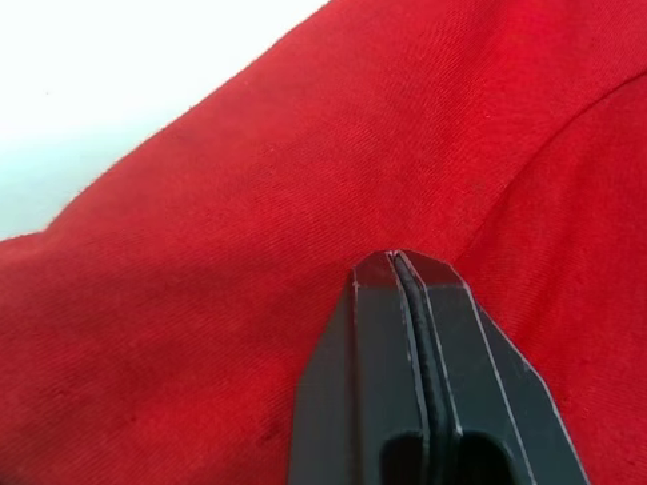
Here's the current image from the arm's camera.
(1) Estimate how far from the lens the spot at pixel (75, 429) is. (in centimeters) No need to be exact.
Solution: Estimated at 7 cm.
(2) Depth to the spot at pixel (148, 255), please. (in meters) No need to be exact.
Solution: That's 0.08 m.
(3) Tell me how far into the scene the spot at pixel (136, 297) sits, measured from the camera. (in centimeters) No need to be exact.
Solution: About 8 cm from the camera.
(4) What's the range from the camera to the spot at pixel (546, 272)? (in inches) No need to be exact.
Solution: I'd say 4 in.
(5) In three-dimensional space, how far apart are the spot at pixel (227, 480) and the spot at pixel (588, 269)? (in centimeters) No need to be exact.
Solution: That's roughly 7 cm.
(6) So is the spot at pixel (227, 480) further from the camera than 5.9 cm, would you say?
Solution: Yes.
